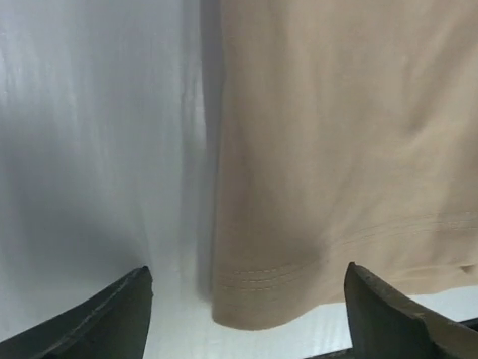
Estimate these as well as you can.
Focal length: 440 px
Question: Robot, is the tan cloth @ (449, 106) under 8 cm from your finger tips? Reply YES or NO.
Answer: NO

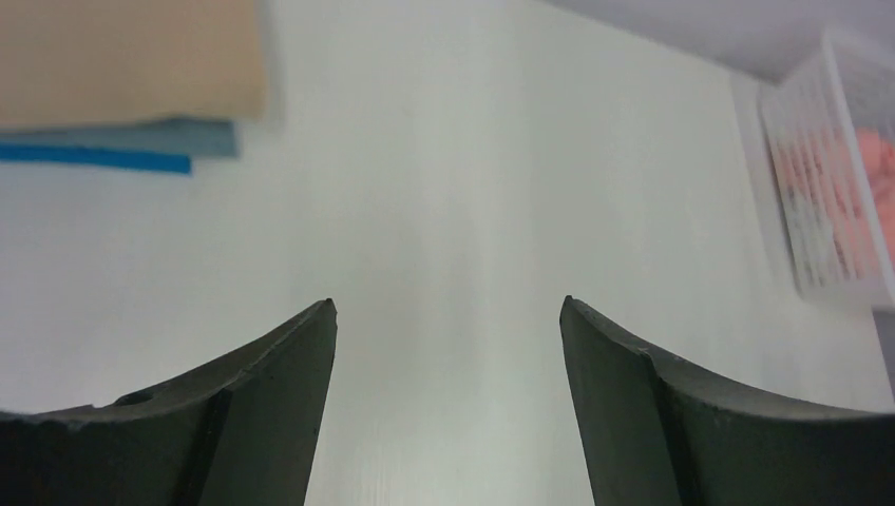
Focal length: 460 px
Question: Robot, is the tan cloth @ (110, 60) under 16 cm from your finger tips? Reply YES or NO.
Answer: NO

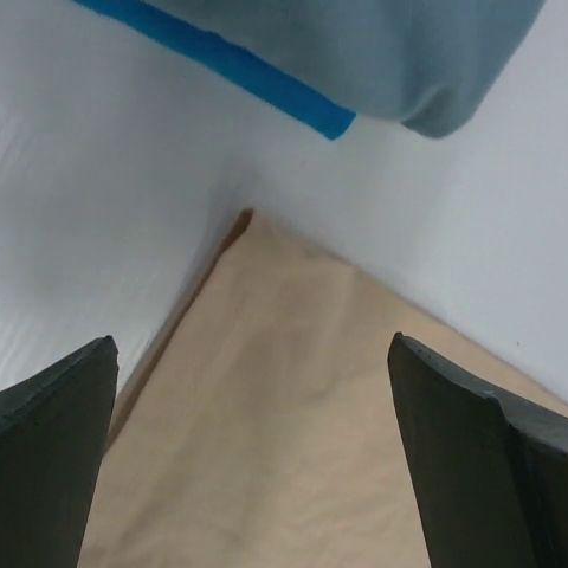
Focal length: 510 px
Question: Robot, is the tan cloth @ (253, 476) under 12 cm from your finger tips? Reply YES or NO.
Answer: YES

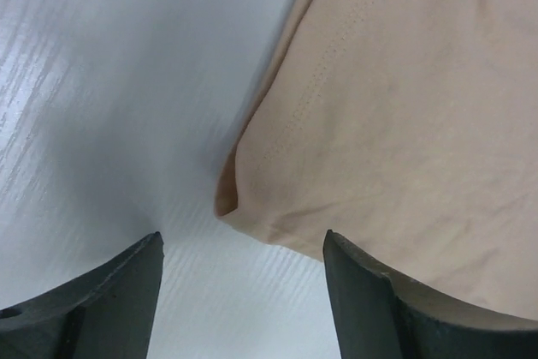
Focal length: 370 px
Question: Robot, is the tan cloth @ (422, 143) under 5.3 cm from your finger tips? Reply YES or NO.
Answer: NO

